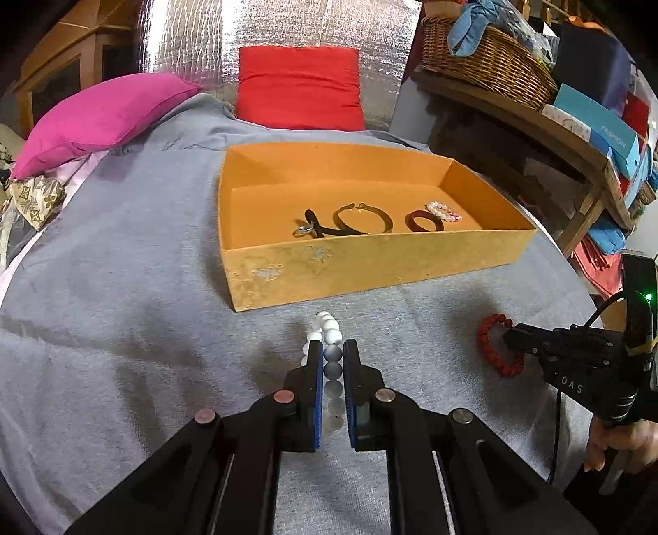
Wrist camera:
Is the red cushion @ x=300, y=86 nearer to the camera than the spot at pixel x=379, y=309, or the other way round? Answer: the spot at pixel x=379, y=309
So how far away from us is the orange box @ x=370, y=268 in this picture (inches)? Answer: roughly 7.6 inches
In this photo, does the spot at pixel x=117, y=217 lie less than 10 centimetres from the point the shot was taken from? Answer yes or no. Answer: no
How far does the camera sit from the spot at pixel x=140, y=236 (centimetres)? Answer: roughly 22.3 centimetres
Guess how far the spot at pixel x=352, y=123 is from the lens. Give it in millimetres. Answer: roughly 662 millimetres
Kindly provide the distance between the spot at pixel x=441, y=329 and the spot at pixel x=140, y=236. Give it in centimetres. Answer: roughly 32.4 centimetres
